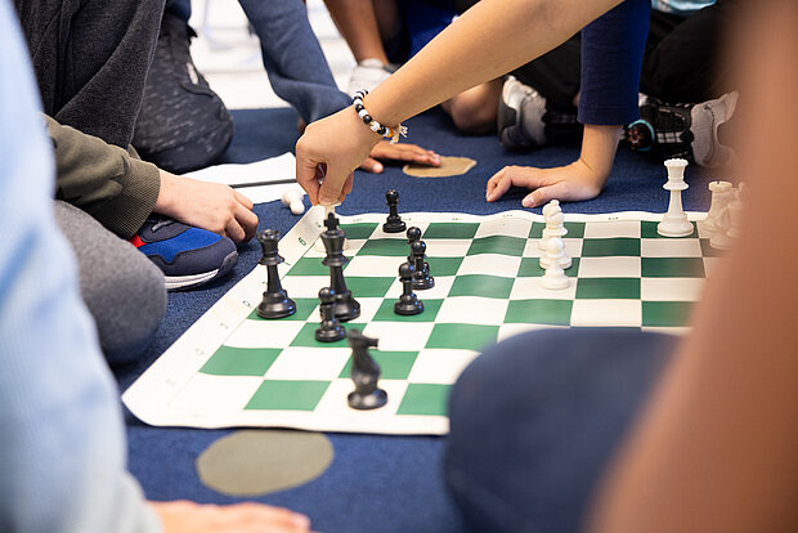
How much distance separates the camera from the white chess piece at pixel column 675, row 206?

About 1.17 metres.

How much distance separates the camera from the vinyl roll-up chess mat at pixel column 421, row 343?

About 0.98 metres.

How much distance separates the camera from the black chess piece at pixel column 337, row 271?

About 1.03 metres.

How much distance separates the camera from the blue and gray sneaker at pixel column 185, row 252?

About 1.14 metres.

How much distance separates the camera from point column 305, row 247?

About 1.22 metres.

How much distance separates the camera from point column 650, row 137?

About 1.49 metres.

